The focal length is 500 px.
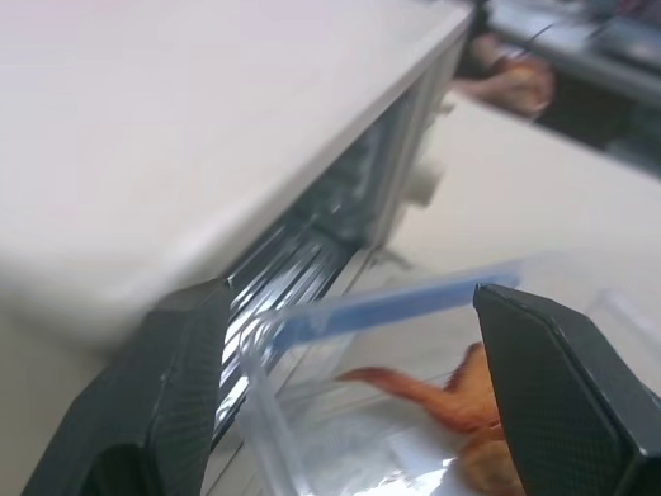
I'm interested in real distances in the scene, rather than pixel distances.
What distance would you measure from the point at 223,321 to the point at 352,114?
8.7 cm

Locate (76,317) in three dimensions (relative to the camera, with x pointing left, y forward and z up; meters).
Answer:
(0.043, 0.083, -0.012)

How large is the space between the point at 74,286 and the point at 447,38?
0.223 metres

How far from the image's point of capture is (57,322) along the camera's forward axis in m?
0.085

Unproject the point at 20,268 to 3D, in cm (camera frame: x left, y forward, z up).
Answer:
(5.3, 8.3, -0.3)

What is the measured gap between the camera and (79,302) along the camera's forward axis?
8.2 centimetres

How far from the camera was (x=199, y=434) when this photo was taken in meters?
0.076

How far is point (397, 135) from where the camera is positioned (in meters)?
0.307

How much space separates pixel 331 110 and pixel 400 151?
0.541 feet

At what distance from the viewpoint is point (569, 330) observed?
7.4cm

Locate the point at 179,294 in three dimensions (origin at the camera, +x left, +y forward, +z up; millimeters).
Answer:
(27, 89, -8)

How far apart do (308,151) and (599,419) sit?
0.307 ft

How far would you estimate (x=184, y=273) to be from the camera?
0.095m

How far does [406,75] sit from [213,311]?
5.73 inches

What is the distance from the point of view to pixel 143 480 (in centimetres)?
5.9

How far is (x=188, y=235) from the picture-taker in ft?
0.324

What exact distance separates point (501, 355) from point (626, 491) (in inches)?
1.27

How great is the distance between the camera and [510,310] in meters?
0.087
